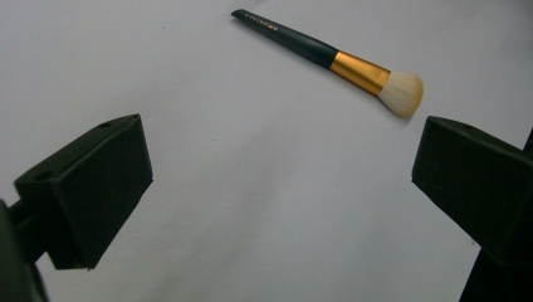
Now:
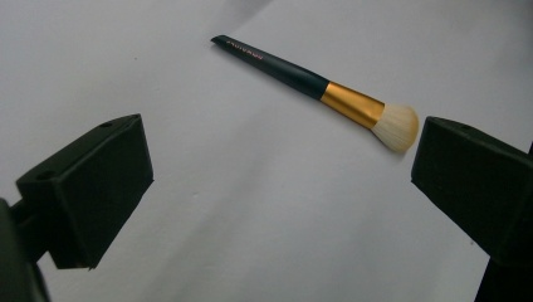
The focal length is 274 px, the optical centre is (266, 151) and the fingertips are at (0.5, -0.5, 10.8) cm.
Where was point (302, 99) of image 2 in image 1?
[314, 70]
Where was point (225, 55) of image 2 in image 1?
[244, 29]
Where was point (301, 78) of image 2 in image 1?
[313, 48]
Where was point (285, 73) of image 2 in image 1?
[299, 44]
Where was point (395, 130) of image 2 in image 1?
[400, 93]
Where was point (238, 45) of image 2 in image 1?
[255, 18]
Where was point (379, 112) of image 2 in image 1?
[385, 79]
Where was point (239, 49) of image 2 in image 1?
[256, 21]
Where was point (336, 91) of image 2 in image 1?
[344, 59]
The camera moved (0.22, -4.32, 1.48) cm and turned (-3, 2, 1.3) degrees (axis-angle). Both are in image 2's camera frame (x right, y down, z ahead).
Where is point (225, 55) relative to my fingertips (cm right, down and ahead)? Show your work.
In image 1: (244, 29)
Lens distortion: small
Corrected for the turn = (244, 29) rotated by (3, -2, -1.3) degrees = (231, 12)
Parallax in y = 12 - 55 = -43 px
Pixels from centre = 12 - 151 = -139 px
Depth = (focal length · move down - pixels from centre · move ahead) / parallax = (274 · (-4.32) - (-139) · 1.48) / (-43) = (-1183.68 - (-205.72)) / (-43) = -977.96 / (-43) = 22.7 cm
Right of the camera = (x - centre x) · depth / focal length = (225 - 266) · 22.7 / 274 = -3.4 cm
Down from the camera = (y - centre y) · depth / focal length = (55 - 151) · 22.7 / 274 = -8.0 cm
Offset = (right, down, depth) - fingertips = (-3.4, -8.0, 22.7) - (0.5, -0.5, 10.8) = (-3.9, -7.5, 11.9) cm
Between the fingers? no
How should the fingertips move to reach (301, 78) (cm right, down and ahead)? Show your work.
In image 1: (313, 48)
Lens distortion: small
Corrected for the turn = (313, 48) rotated by (3, -2, -1.3) degrees = (302, 31)
Parallax in y = 31 - 78 = -47 px
Pixels from centre = 31 - 151 = -120 px
Depth = (focal length · move down - pixels from centre · move ahead) / parallax = (274 · (-4.32) - (-120) · 1.48) / (-47) = (-1183.68 - (-177.6)) / (-47) = -1006.08 / (-47) = 21.4 cm
Right of the camera = (x - centre x) · depth / focal length = (301 - 266) · 21.4 / 274 = 2.7 cm
Down from the camera = (y - centre y) · depth / focal length = (78 - 151) · 21.4 / 274 = -5.7 cm
Offset = (right, down, depth) - fingertips = (2.7, -5.7, 21.4) - (0.5, -0.5, 10.8) = (2.2, -5.2, 10.6) cm
Between the fingers? no
